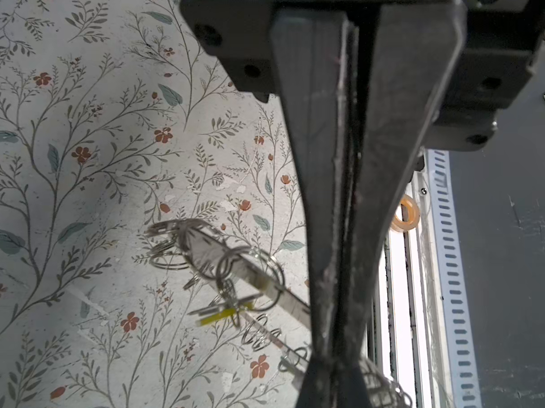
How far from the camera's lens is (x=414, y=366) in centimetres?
33.1

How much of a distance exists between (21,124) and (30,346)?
194mm

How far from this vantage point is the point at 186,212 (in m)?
0.343

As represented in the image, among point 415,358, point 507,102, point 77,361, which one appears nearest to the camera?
point 507,102

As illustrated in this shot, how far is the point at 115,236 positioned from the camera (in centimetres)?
32.6

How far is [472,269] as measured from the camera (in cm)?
37.6

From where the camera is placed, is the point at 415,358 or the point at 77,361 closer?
the point at 77,361

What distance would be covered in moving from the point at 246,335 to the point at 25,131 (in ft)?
0.933

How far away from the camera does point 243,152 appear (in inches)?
14.70

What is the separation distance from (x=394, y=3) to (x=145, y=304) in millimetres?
314

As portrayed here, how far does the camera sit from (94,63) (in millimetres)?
377

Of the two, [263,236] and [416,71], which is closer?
[416,71]

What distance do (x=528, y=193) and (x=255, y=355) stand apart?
0.478 meters

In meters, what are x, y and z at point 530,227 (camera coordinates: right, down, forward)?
(0.406, 0.037, 0.413)

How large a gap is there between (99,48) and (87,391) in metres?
0.327

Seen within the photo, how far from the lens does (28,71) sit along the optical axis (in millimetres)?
362

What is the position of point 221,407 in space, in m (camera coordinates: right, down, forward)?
(-0.042, 0.171, 0.296)

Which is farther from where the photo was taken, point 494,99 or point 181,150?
point 181,150

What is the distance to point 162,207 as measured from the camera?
1.119 ft

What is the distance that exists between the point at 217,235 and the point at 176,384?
0.421 feet

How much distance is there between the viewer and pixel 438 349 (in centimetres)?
33.9

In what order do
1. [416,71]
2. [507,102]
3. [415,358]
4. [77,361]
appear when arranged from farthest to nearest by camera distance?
[415,358] → [77,361] → [507,102] → [416,71]

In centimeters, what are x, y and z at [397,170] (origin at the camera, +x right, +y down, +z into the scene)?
(2.8, -0.7, 6.4)
